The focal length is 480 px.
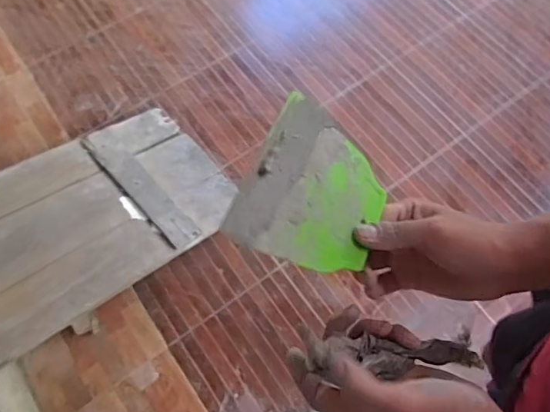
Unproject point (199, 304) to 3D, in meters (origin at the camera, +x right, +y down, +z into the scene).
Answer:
(-0.218, 0.288, 1.433)

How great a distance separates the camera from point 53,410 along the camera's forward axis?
1336 mm

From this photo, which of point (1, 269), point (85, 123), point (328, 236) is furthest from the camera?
point (85, 123)

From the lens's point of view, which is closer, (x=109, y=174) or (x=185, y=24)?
(x=109, y=174)

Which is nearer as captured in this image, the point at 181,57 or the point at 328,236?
the point at 328,236

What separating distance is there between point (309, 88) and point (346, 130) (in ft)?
0.82

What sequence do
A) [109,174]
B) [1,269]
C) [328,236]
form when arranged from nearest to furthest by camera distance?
1. [328,236]
2. [1,269]
3. [109,174]

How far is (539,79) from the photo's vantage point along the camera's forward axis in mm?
1720

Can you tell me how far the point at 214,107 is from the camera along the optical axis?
5.587 ft

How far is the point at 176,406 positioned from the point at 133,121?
3.010ft

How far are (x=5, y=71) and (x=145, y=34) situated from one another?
0.51m

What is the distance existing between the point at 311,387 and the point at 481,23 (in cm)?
188.1

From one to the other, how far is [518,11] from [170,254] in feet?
5.40

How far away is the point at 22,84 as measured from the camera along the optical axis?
5.832ft

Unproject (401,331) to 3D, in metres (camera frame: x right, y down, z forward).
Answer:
(0.095, 0.095, 0.358)

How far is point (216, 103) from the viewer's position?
5.621 ft

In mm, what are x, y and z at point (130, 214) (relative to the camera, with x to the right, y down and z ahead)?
(-421, 25, 1445)

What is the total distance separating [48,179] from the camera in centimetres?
147.4

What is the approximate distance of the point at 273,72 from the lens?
1.77 metres

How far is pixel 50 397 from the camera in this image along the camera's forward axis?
135.2 centimetres

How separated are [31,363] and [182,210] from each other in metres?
0.58

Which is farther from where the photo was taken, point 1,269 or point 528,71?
point 528,71

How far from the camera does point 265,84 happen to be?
5.765ft
